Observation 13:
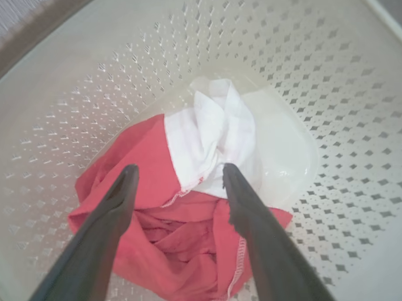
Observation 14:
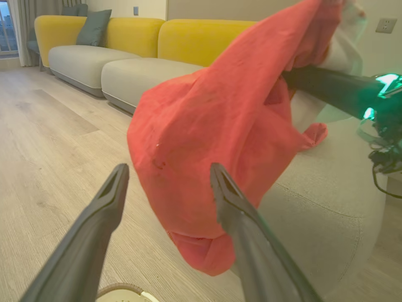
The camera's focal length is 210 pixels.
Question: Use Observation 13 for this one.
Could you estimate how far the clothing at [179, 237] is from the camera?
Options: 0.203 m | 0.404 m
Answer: 0.203 m

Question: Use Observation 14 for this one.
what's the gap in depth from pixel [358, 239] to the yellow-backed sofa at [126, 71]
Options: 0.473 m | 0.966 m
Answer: 0.966 m

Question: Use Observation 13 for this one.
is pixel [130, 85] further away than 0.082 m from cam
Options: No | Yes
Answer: Yes

